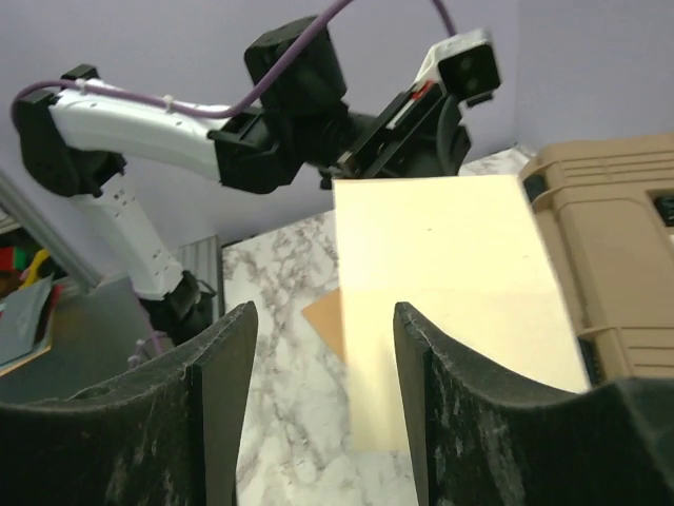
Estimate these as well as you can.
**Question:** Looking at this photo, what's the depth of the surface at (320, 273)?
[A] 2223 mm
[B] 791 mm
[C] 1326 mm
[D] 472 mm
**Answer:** B

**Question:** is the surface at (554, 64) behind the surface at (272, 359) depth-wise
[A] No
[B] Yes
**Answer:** B

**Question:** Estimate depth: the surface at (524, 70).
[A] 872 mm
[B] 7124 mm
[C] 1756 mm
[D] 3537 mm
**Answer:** A

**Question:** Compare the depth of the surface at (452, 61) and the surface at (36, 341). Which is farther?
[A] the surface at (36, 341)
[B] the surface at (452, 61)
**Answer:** A

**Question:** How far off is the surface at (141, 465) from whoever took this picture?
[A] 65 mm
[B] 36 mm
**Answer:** A

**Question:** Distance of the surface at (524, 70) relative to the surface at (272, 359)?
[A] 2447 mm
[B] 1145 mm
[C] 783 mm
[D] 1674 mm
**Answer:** C

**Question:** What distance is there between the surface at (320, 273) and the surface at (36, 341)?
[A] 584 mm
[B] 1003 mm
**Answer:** A

